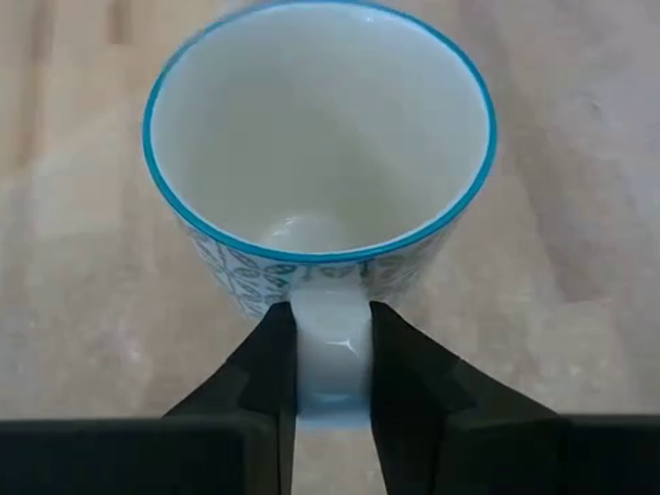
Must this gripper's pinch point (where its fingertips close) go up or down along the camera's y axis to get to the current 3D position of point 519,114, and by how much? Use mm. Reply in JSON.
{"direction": "up", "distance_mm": 96}

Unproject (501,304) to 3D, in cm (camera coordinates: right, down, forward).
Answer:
(8.1, 2.7, 22.1)

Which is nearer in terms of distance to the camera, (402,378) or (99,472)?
(99,472)

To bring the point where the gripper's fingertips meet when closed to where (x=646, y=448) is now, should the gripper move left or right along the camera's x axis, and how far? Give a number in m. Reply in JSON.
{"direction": "right", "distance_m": 0.023}

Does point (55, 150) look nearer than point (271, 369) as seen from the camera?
No

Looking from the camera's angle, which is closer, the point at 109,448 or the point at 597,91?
the point at 109,448

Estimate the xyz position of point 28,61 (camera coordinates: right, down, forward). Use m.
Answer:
(-0.167, -0.104, 0.233)

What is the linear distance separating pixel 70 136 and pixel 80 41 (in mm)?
65

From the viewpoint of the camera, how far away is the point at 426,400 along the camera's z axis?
65mm

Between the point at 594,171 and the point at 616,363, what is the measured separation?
10.6cm

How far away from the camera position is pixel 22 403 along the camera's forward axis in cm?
17.1

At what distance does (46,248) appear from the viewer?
0.196 m

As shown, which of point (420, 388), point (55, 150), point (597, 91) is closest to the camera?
point (420, 388)

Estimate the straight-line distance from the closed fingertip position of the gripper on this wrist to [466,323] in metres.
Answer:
0.123

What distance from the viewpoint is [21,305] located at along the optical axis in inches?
7.29

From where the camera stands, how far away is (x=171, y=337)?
0.191 meters

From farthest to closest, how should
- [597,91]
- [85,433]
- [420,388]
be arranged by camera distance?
[597,91], [420,388], [85,433]

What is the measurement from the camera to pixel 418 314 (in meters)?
0.212

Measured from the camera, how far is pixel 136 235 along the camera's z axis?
0.205 meters

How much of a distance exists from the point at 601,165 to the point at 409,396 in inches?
9.67

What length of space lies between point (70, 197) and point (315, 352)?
0.177 m

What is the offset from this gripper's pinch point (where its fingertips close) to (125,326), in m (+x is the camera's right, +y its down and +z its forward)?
(-0.091, 0.016, 0.080)

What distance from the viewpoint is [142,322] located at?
191 mm

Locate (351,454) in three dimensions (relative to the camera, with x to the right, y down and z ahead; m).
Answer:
(0.009, 0.086, 0.185)

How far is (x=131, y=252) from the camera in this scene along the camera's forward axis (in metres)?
0.202

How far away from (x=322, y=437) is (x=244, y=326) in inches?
2.27

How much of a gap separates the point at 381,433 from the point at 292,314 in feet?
0.095
